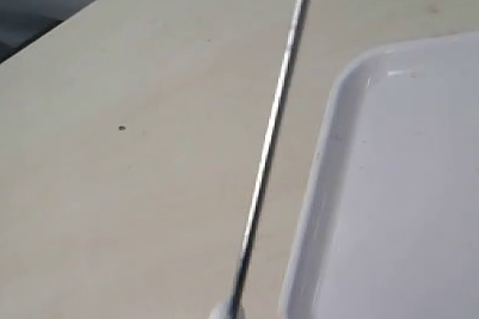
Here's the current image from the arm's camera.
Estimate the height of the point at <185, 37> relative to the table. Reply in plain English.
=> Its height is 0.0 centimeters.
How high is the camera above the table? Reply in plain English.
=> It's 29.4 centimeters up.
